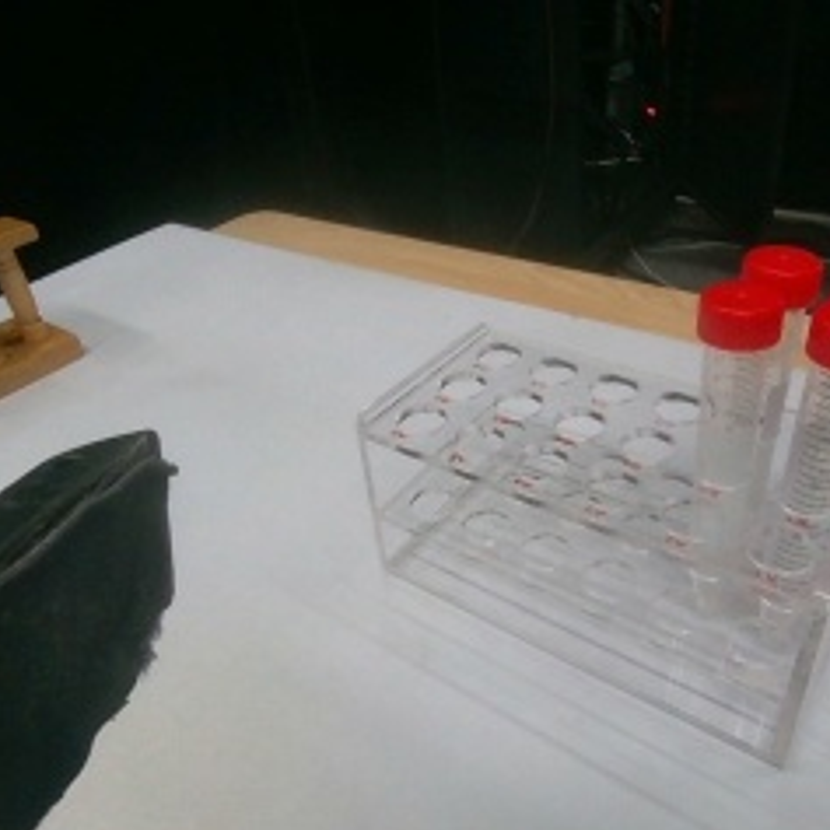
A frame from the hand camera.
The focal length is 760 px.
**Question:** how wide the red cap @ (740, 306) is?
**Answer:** About 0.020 metres

